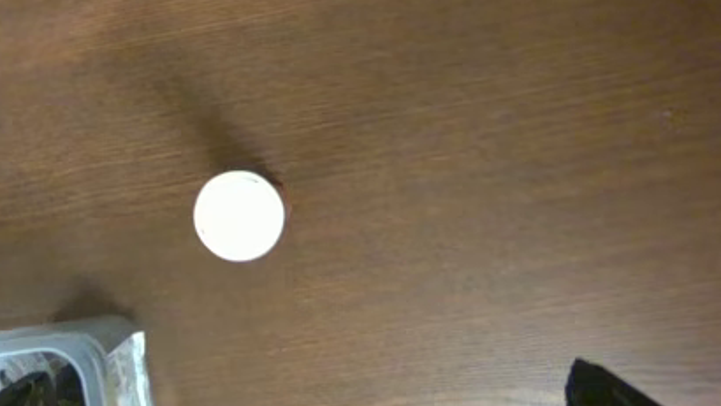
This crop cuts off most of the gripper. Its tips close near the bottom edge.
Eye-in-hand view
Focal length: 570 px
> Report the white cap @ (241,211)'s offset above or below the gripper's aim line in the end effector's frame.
down by 0.027 m
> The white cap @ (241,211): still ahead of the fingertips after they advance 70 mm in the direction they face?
yes
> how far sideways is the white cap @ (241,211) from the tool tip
left by 0.019 m
